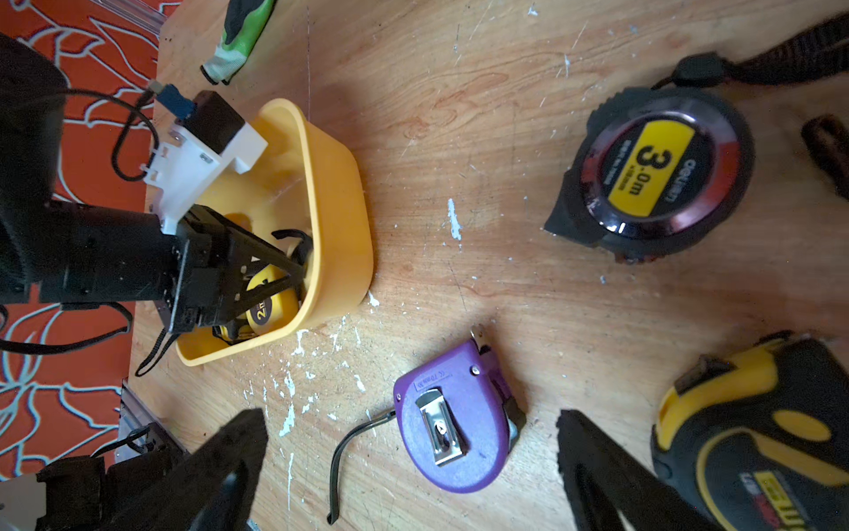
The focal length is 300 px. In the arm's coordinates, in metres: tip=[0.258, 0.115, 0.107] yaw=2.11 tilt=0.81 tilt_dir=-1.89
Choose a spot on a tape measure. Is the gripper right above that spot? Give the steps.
Tape measure: at (281, 310)
Going straight down, the gripper lands at: (500, 375)
Gap right in the picture ≈ -0.195 m
Gap up in the picture ≈ 0.027 m
Picture right, in the arm's axes = (cos(yaw), sin(yaw)) = (cos(2.11), sin(2.11)) = (-0.513, 0.858)
Picture up, in the arm's axes = (-sin(yaw), cos(yaw)) = (-0.858, -0.513)
Move = gap right × picture right + gap up × picture up = -0.195 × (-0.513, 0.858) + 0.027 × (-0.858, -0.513) = (0.077, -0.181) m
Goal = tip + move = (0.258, 0.115) + (0.077, -0.181) = (0.335, -0.066) m
Distance to move = √(0.077² + (-0.181)²) = 0.197 m
Lined up (within 0.02 m)? 0.197 ≥ 0.02, so no
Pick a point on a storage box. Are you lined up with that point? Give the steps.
Storage box: at (339, 221)
Going straight down, the gripper lands at: (500, 375)
Gap right in the picture ≈ -0.102 m
Gap up in the picture ≈ 0.088 m
Picture right, in the arm's axes = (cos(yaw), sin(yaw)) = (cos(2.11), sin(2.11)) = (-0.513, 0.858)
Picture up, in the arm's axes = (-sin(yaw), cos(yaw)) = (-0.858, -0.513)
Move = gap right × picture right + gap up × picture up = -0.102 × (-0.513, 0.858) + 0.088 × (-0.858, -0.513) = (-0.023, -0.133) m
Goal = tip + move = (0.258, 0.115) + (-0.023, -0.133) = (0.235, -0.018) m
Distance to move = √((-0.023)² + (-0.133)²) = 0.135 m
Lined up (within 0.02 m)? 0.135 ≥ 0.02, so no
